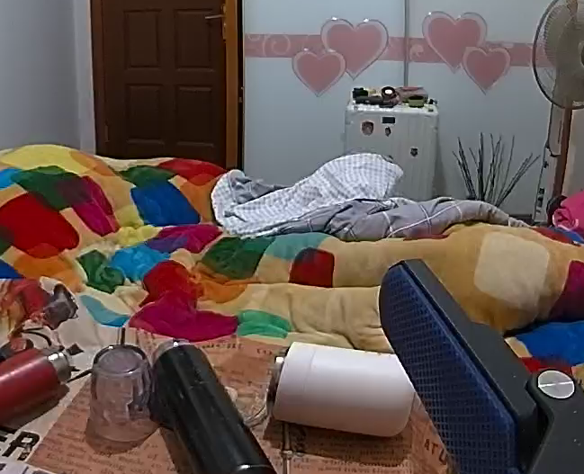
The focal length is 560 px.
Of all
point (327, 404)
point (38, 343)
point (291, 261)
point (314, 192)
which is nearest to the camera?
point (327, 404)

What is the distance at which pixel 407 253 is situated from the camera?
95.1 centimetres

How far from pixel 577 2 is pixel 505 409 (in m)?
2.014

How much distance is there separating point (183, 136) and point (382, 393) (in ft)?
9.081

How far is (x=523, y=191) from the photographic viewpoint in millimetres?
2367

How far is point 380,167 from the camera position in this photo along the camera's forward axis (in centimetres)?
137.9

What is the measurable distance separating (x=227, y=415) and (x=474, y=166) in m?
2.115

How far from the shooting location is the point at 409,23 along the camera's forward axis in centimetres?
221.0

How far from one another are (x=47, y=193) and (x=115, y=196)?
181 mm

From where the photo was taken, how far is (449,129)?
2.346 m

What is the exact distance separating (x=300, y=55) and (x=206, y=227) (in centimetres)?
137.8

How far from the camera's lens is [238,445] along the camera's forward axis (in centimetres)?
46.7

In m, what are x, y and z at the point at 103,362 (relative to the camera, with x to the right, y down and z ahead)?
(-0.177, 0.130, 0.521)

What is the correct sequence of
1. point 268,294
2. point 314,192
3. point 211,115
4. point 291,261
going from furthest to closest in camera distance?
point 211,115 > point 314,192 > point 291,261 > point 268,294

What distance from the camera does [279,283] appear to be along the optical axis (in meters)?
1.004

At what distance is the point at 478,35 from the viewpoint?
7.213ft

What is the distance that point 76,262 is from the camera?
98.1 cm

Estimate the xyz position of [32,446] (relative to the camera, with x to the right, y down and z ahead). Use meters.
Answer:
(-0.245, 0.229, 0.502)

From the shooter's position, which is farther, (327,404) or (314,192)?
(314,192)

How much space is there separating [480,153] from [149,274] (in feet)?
5.862

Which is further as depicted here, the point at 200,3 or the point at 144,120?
the point at 144,120

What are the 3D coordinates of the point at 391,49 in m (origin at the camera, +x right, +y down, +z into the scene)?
(0.448, -0.761, 2.256)

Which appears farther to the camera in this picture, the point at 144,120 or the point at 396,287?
the point at 144,120
